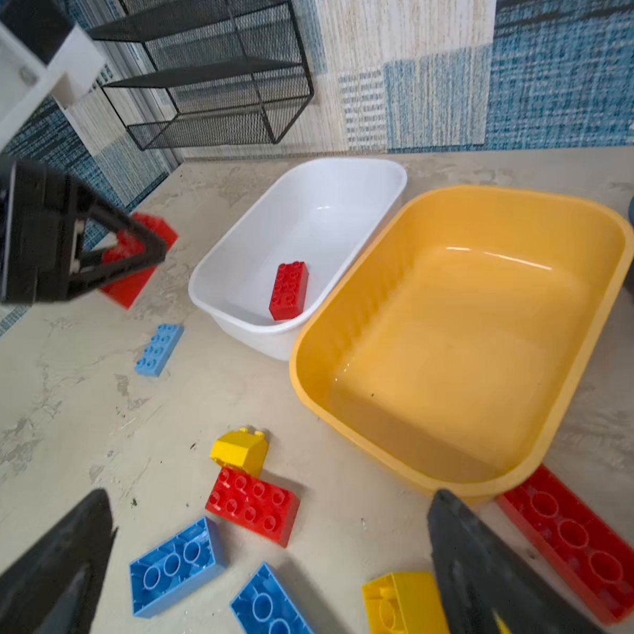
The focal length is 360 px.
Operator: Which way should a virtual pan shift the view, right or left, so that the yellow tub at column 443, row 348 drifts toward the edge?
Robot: left
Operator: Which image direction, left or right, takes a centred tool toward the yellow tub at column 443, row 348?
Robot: right
